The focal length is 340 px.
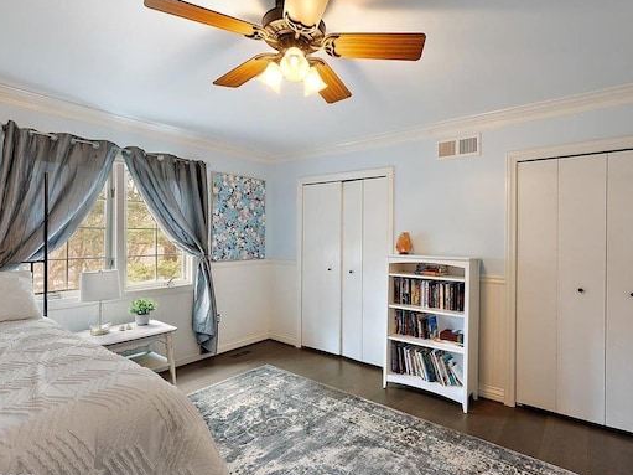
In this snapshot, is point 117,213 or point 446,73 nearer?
point 446,73

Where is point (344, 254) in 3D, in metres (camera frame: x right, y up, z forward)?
(0.33, -0.19, 3.79)

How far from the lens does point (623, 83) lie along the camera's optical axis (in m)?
2.10

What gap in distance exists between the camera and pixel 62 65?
225cm

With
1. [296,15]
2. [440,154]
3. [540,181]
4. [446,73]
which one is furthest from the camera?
[440,154]

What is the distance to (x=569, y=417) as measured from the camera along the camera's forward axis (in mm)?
2414

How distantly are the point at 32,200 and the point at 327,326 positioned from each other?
284 cm

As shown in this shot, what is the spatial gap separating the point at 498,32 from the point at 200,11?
1416 mm

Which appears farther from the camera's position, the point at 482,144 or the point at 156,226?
the point at 156,226

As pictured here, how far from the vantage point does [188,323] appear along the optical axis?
371 cm

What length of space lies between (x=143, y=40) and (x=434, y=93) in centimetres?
184

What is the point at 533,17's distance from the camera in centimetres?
154

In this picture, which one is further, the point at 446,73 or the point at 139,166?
the point at 139,166

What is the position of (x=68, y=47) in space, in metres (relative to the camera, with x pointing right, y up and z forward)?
(-1.36, 1.05, 2.04)

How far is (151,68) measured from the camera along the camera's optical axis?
7.32 ft

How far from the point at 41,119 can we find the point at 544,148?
12.7 feet

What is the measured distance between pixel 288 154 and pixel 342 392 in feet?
9.01

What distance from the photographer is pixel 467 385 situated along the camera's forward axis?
2.59 meters

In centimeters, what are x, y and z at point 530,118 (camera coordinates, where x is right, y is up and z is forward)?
(171, 94, 258)

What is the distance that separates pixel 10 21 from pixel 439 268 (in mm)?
3143

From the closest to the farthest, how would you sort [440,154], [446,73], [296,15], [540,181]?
[296,15], [446,73], [540,181], [440,154]

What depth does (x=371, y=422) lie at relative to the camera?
2.44 m

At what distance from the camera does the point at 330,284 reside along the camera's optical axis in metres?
3.92
